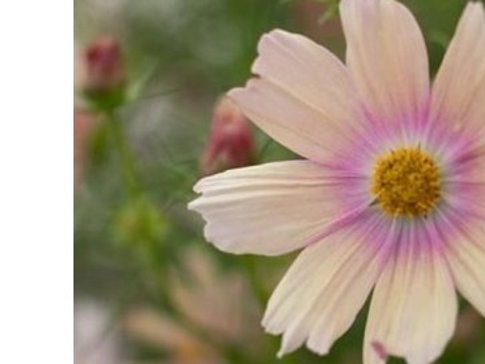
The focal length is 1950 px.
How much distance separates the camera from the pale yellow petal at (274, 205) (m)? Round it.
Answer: Roughly 0.37 metres from the viewpoint.
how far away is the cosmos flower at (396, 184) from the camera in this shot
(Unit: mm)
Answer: It's roughly 379 millimetres from the lens.
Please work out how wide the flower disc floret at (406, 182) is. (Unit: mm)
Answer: Roughly 14 millimetres.
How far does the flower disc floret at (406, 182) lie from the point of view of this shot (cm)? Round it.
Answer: It's 38 centimetres away.
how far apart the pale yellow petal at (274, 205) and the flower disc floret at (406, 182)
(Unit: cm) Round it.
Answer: Looks like 3 centimetres.
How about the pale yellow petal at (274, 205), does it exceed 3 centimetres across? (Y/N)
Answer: N.
